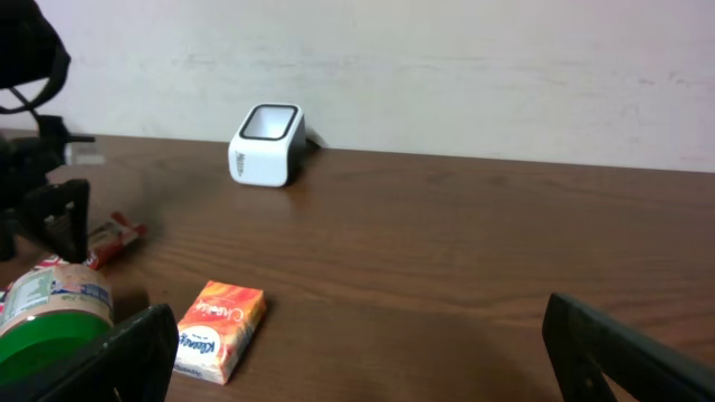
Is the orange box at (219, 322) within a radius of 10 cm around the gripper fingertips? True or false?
False.
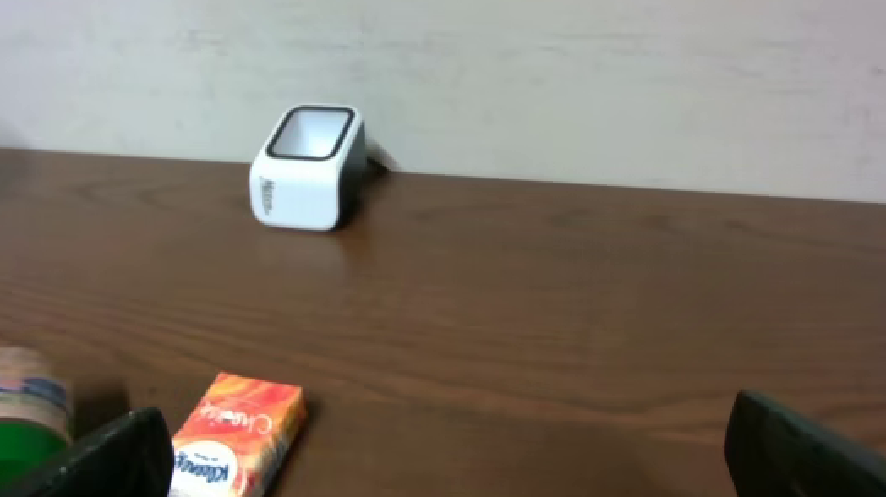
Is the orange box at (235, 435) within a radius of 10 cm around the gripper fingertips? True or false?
False.
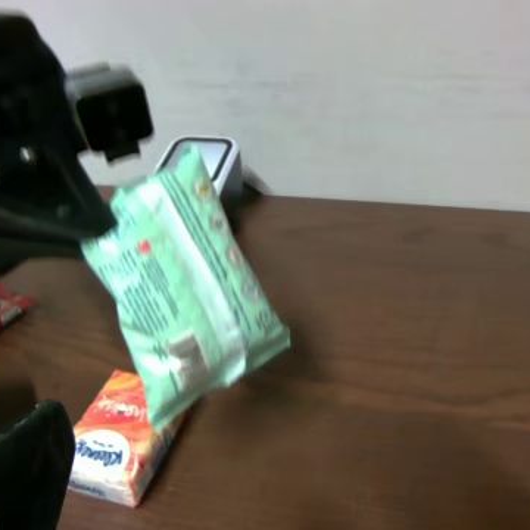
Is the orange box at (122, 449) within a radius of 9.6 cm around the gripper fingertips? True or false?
False.
